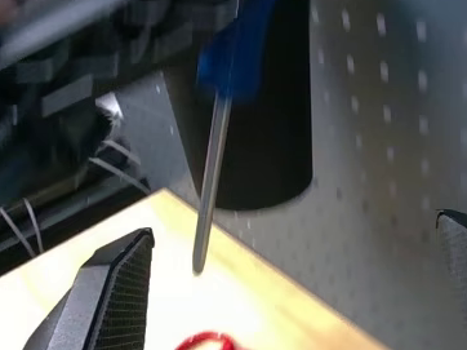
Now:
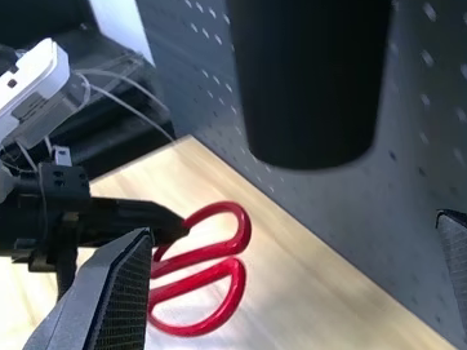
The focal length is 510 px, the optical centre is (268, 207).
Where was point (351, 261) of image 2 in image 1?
[319, 298]
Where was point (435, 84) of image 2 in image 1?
[364, 127]
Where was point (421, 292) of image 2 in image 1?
[382, 322]
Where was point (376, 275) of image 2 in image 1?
[342, 310]
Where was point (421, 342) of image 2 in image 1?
out of view
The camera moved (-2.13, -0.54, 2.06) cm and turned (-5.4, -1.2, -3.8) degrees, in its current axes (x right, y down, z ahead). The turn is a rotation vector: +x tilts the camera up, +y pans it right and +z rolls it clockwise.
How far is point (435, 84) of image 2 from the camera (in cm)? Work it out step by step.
Match in image 1: (364, 127)
Lens distortion: small
With the camera's turn undone = (364, 127) rotated by (5.4, 1.2, 3.8) degrees = (384, 84)
Disparity in x = 384 − 435 = -51 px
Pixels from centre = 384 − 268 = 116 px
Depth = (focal length × move right − pixels from centre × move ahead) ÷ disparity = (510 × (-2.13) − 116 × 2.06) ÷ (-51) = (-1086.3 − 238.96) ÷ (-51) = -1325.26 ÷ (-51) = 26.0 cm
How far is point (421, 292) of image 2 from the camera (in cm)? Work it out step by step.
Match in image 1: (382, 322)
Lens distortion: small
With the camera's turn undone = (382, 322) rotated by (5.4, 1.2, 3.8) degrees = (385, 280)
Disparity in x = 385 − 421 = -36 px
Pixels from centre = 385 − 268 = 117 px
Depth = (focal length × move right − pixels from centre × move ahead) ÷ disparity = (510 × (-2.13) − 117 × 2.06) ÷ (-36) = (-1086.3 − 241.02) ÷ (-36) = -1327.32 ÷ (-36) = 36.9 cm
